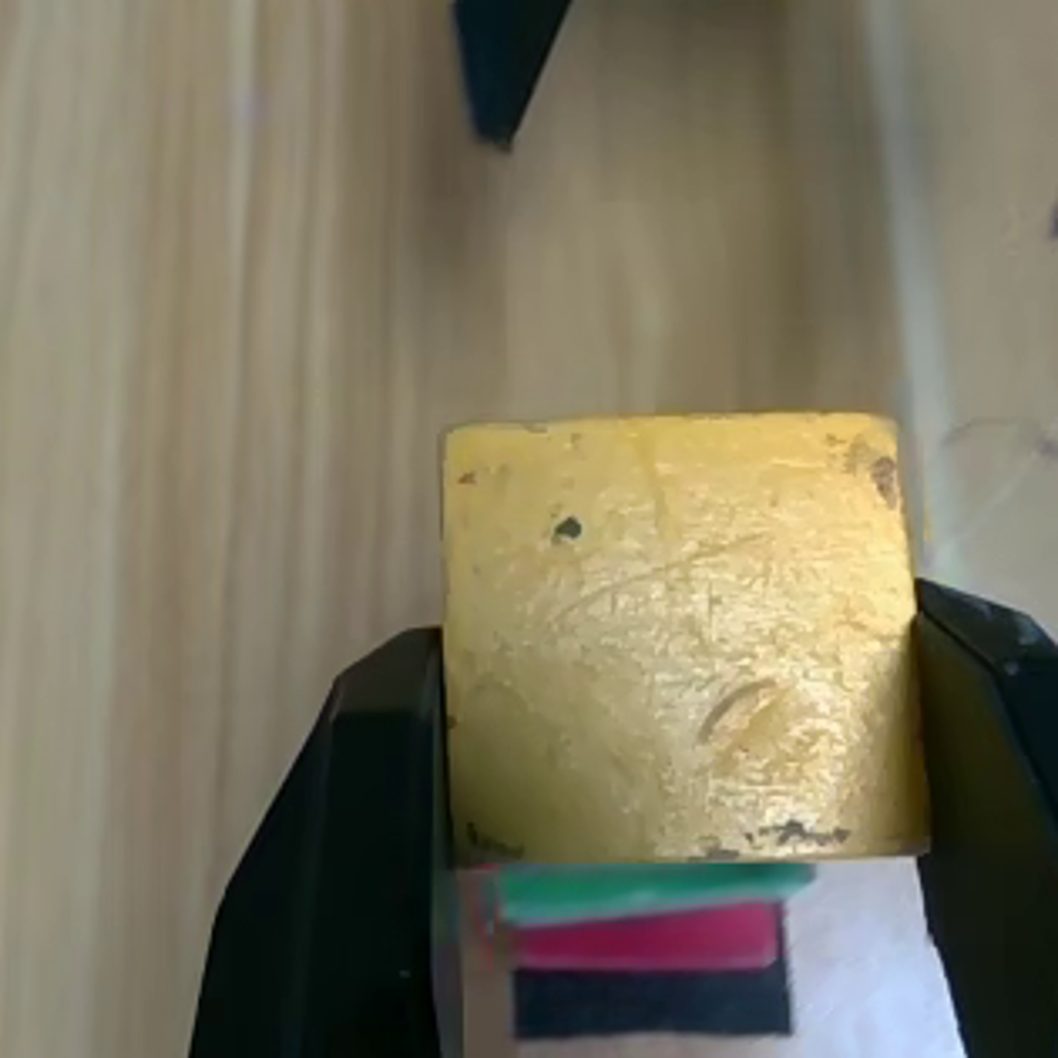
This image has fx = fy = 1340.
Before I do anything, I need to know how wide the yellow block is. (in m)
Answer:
0.041 m
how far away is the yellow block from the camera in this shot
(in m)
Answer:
0.115 m
